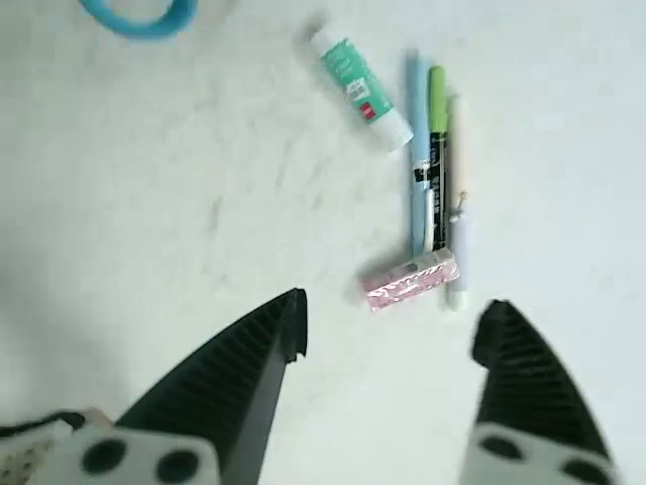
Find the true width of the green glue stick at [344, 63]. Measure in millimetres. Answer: 19
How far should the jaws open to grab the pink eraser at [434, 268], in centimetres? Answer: 2.1
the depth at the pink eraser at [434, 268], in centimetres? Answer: 28.9
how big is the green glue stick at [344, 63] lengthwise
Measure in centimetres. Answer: 8.6
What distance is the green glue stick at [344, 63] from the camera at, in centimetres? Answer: 26.1
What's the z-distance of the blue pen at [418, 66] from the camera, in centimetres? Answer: 29.4
